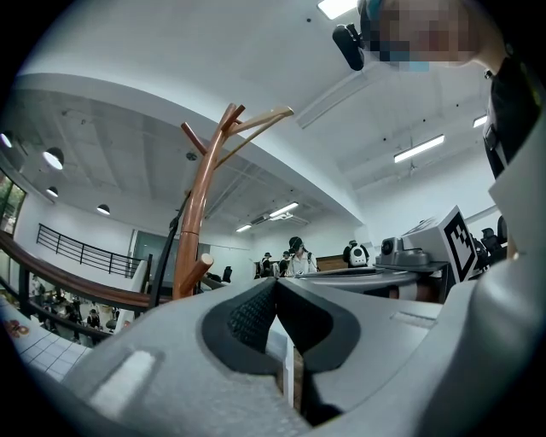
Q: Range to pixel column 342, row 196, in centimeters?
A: Somewhere near 229.9 centimeters.
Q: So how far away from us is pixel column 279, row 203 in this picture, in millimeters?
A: Somewhere near 4259 millimeters.
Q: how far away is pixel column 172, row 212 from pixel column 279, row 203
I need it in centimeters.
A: Roughly 400.2 centimeters in a straight line.
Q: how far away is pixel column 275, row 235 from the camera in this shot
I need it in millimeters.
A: Somewhere near 5515 millimeters.
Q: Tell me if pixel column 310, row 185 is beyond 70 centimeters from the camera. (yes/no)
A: yes
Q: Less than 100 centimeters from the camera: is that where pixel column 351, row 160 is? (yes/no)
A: no
